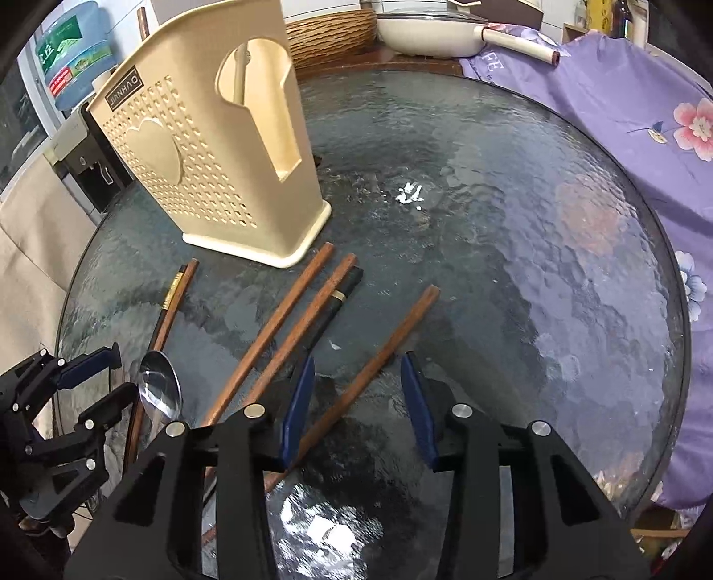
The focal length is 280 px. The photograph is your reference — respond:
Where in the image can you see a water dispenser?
(75, 58)

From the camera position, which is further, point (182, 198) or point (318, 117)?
point (318, 117)

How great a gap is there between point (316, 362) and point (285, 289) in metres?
0.05

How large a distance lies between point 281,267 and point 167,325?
97 mm

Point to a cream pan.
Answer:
(427, 26)

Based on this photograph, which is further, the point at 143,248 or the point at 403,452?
the point at 143,248

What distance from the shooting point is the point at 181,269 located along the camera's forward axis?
18.7 centimetres

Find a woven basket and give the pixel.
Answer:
(329, 31)

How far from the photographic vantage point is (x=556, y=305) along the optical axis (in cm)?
13.3

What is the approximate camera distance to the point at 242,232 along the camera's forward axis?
0.16 m

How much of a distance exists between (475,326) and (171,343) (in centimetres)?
19.7

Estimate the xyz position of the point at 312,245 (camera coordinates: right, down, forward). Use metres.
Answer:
(-0.030, -0.028, 0.183)

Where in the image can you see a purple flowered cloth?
(624, 133)

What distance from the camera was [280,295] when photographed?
16.6 centimetres

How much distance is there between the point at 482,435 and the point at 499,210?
0.17 metres

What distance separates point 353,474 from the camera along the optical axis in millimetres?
107

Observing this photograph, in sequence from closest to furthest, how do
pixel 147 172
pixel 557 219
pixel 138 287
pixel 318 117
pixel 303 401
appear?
pixel 303 401 → pixel 147 172 → pixel 557 219 → pixel 138 287 → pixel 318 117

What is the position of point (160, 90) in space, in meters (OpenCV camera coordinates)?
(-0.083, -0.083, 0.070)

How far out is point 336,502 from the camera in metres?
0.10

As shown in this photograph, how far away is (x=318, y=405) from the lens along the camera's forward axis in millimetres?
127

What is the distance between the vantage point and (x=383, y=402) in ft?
0.41
